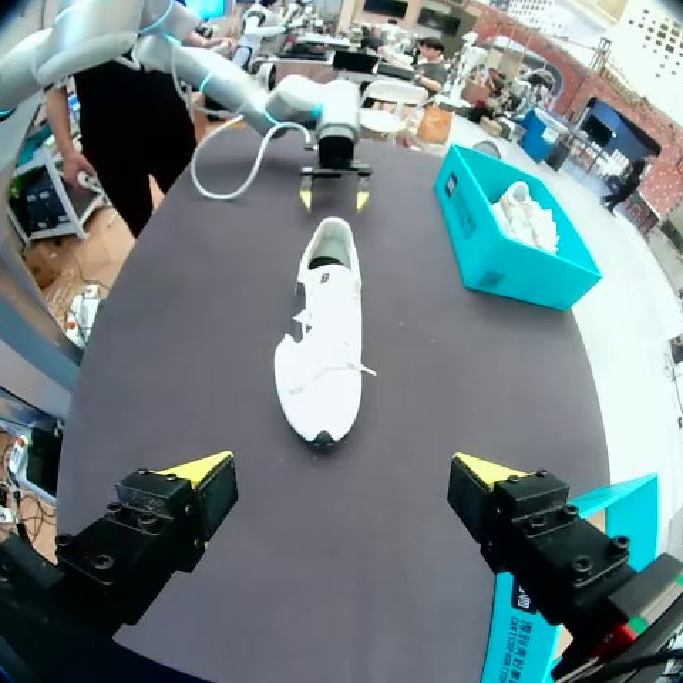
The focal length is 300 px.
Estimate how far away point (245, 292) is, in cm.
44.3
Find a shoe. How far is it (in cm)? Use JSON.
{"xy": [318, 366], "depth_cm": 33.0}
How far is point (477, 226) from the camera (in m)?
0.479
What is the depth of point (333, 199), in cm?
58.2
